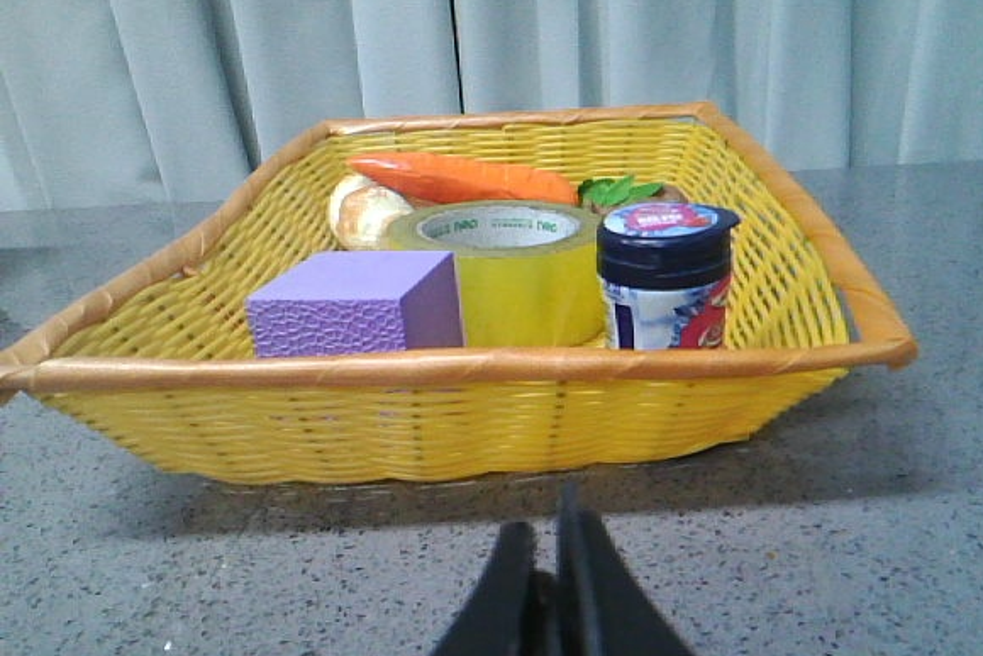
### Along the approach direction, how far must the gripper still advance to reach the purple block, in millimeters? Just the number.
179

### gripper has to go right for the carrot?
no

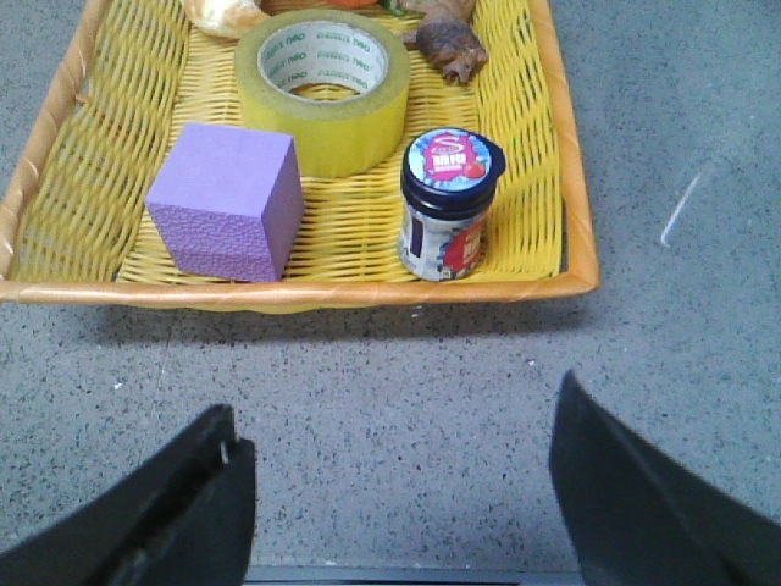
### Along the approach direction, how far must the gripper still advance to reach the purple block, in millimeters? Just the number.
193

### gripper has to go right for the purple block?
no

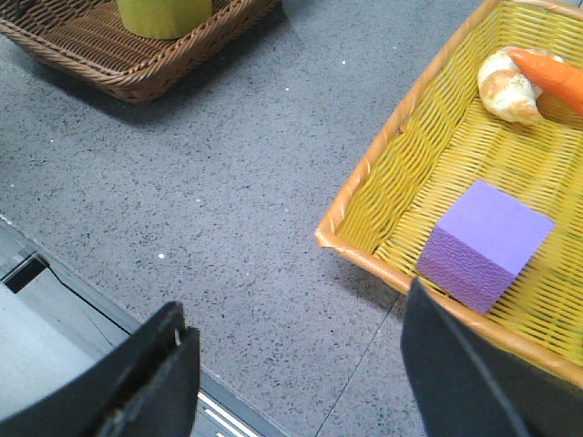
### Along the approach direction, how far must the gripper still advance to reach the carrot, in millimeters? Just the number.
336

### gripper has to go right for the purple block?
yes

